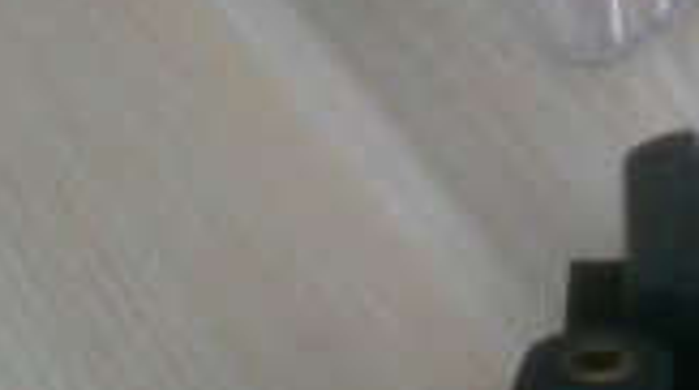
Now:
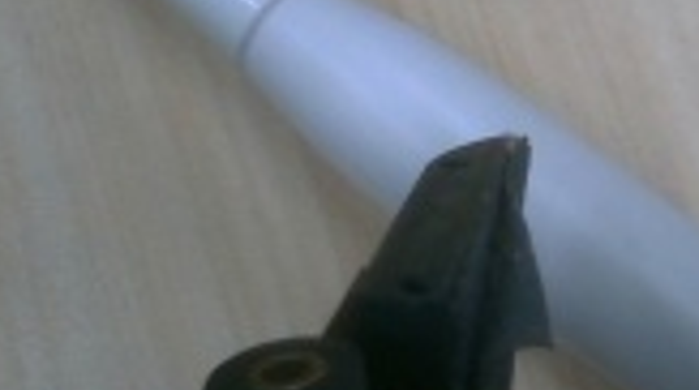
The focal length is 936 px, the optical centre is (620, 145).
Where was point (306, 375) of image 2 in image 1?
on the gripper
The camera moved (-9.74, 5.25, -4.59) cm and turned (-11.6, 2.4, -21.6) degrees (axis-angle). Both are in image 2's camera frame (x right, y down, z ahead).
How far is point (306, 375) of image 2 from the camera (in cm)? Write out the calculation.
Match in image 1: it moves with the camera, so can't triangulate
Depth by eye ≈ 6.8 cm
